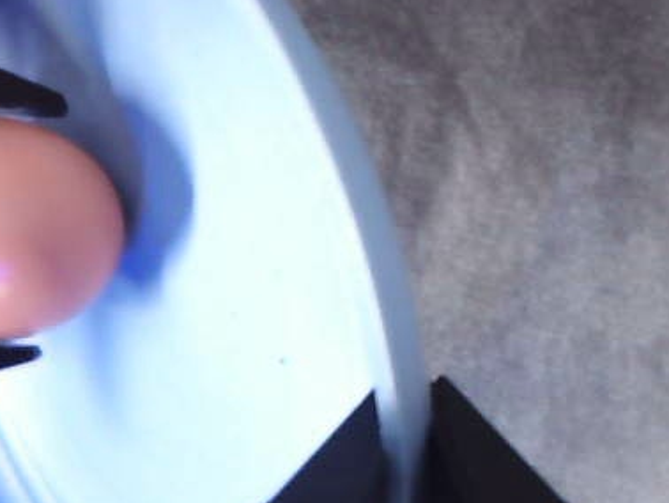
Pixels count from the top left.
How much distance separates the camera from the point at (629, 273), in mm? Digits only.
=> 182
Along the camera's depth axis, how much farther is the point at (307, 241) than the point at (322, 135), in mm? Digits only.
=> 41
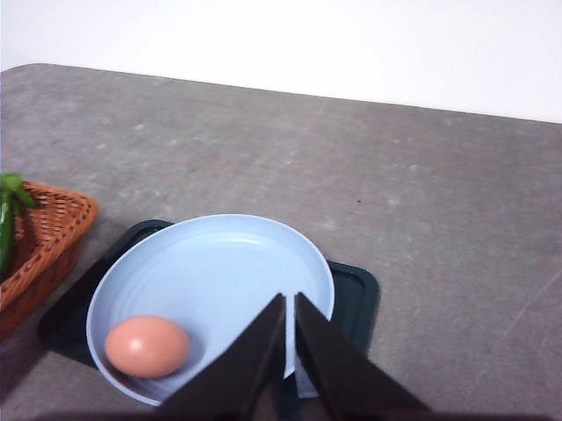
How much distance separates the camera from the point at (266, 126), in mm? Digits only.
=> 639
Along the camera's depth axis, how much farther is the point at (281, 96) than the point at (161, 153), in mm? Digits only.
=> 158
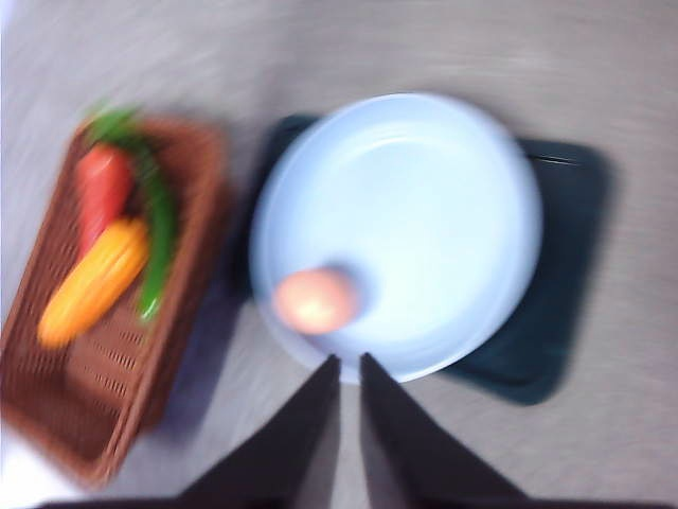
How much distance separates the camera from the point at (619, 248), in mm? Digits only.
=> 282
